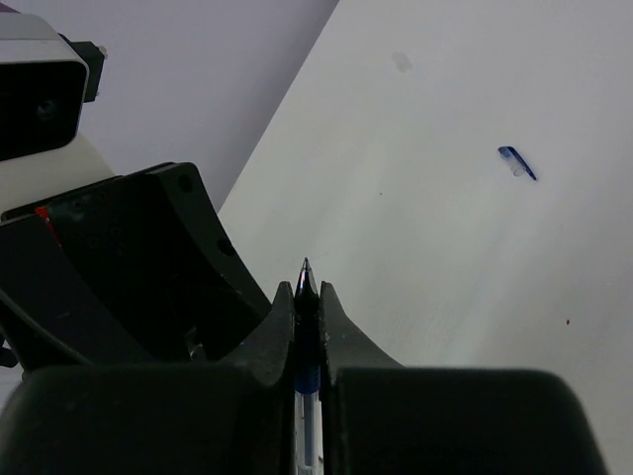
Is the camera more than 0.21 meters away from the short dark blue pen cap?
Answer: Yep
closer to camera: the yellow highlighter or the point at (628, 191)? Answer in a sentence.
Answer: I can't spot any yellow highlighter.
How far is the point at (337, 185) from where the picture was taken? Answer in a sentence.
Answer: It's roughly 0.503 meters from the lens.
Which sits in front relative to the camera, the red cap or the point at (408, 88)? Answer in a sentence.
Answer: I can't tell, because I don't see any red cap.
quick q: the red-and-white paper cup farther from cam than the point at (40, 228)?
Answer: There isn't a red-and-white paper cup in this view.
